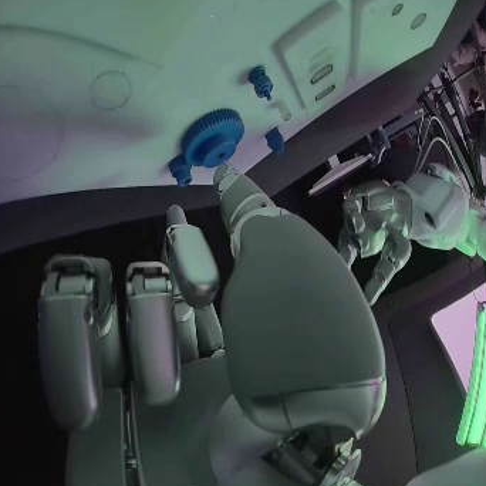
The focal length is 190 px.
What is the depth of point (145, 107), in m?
0.102
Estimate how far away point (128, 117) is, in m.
0.101
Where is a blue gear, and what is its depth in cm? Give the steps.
Location: (212, 138)
Edges: (189, 163), (238, 114)
Span in the image = sqrt((238 - 189)^2 + (163 - 114)^2) = 69 px
True span: about 5.7 cm
Distance from the camera = focal length * true span / span in the image = 190 * 5.7 / 69 = 15.7 cm
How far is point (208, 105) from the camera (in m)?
0.131
